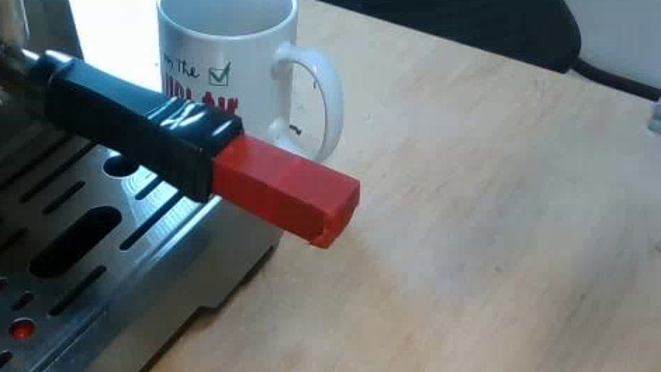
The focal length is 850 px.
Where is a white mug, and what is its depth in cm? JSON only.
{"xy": [228, 23], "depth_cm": 53.1}
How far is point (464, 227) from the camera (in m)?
0.496
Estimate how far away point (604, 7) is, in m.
1.339
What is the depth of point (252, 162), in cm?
27.9
